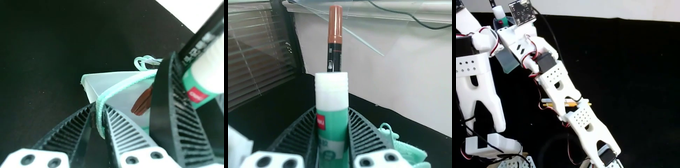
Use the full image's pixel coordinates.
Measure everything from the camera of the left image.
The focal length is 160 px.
How much further away from here is the spot at [174, 36] than the spot at [46, 56]? I need it in cm. Just the number.
=> 5.8
what is distance of the spot at [115, 62] to the camera
I need it in cm. Just the number.
=> 31.7
Which is the more faraway one, the spot at [154, 51] or the spot at [24, 89]?
=> spot at [154, 51]
In this picture, how far from the camera is the spot at [49, 66]? I need it in cm. Just the number.
=> 29.2
What is the depth value of the spot at [49, 34]? I need it in cm. Just the number.
=> 30.0
Give an estimate of the distance between the spot at [24, 89] and the spot at [154, 51]. I need it in cm. Just the number.
=> 26.5
